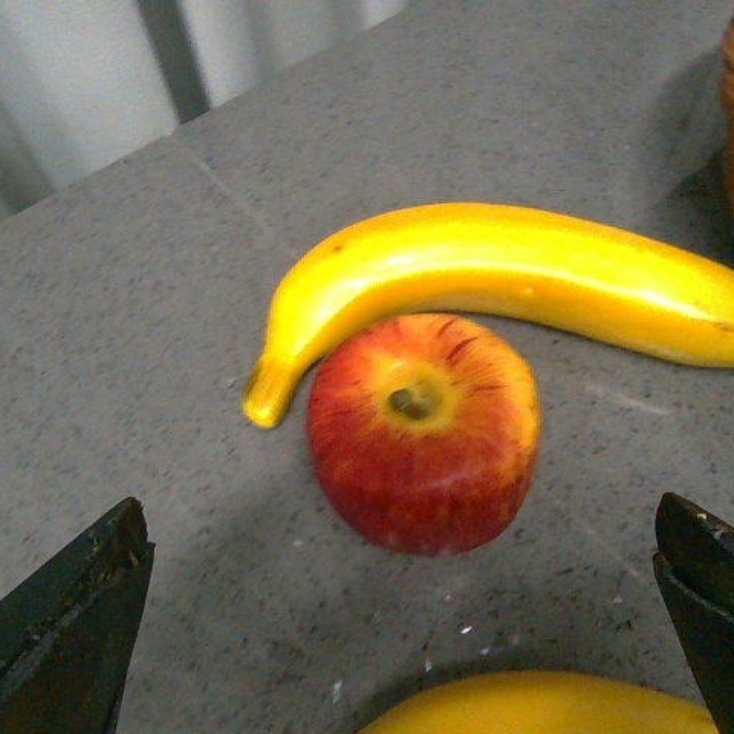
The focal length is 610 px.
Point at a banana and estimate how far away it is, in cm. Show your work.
Pixel: (600, 282)
Edges: (267, 326), (726, 268)
Size in the image = sqrt((726 - 267)^2 + (326 - 268)^2) = 463 px
Actual size ≈ 16.5 cm
Depth = focal length * actual size / size in the image = 610 * 16.5 / 463 = 21.7 cm
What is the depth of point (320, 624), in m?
0.19
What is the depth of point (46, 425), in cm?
24.2
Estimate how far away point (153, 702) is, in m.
0.18
